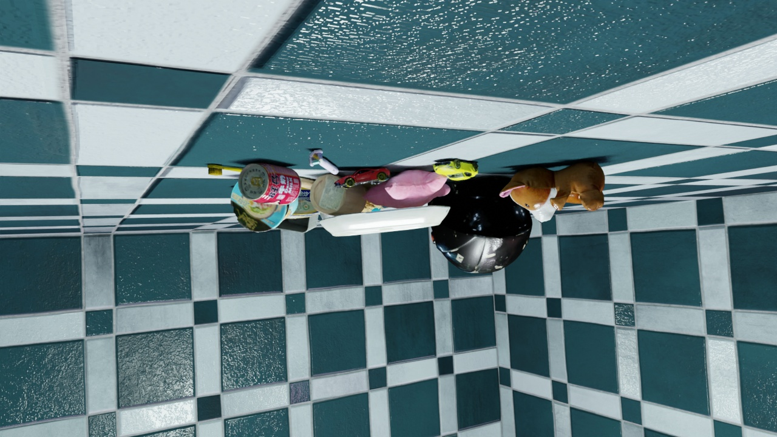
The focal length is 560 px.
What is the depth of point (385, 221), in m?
1.109
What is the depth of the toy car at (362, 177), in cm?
103.6
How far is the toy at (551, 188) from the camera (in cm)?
113.0
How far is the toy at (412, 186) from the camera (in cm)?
109.9
